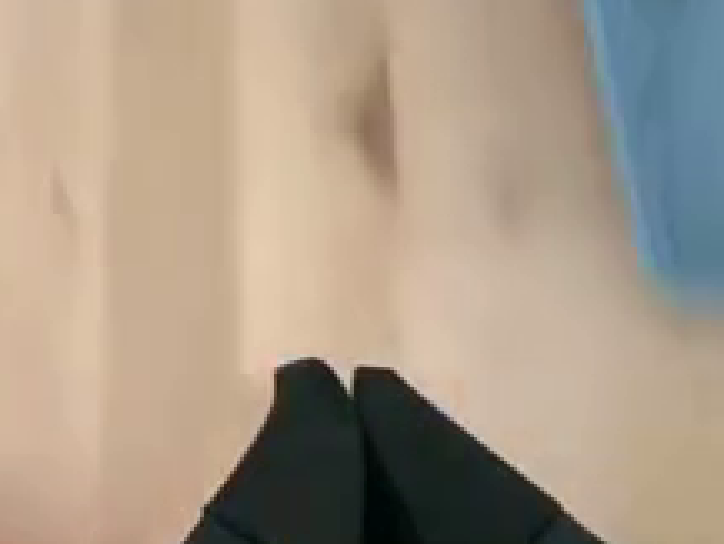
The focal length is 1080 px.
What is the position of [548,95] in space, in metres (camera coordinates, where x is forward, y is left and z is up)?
(0.284, -0.048, 0.046)

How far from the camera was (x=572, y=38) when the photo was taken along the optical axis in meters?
0.285

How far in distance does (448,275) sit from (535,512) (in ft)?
0.688

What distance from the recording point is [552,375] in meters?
0.274

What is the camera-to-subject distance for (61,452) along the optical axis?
1.004ft

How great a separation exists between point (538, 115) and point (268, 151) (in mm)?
75

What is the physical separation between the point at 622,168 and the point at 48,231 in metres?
0.166

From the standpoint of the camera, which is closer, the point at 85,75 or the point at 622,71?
the point at 622,71

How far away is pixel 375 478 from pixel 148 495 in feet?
0.746

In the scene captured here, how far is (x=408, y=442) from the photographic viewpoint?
0.288 feet

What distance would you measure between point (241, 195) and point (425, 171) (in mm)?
52

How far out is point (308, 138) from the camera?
30.1cm

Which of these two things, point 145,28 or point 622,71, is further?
point 145,28

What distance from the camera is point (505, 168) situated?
285 millimetres

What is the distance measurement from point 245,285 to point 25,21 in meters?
0.116

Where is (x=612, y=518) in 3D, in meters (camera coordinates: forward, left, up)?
(0.266, -0.059, -0.059)

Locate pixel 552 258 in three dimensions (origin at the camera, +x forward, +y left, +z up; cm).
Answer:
(27.8, -4.7, 0.4)

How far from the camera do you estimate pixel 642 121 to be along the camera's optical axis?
264 mm

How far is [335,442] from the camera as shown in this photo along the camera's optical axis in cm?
8.6

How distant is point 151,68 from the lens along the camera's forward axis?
317 millimetres
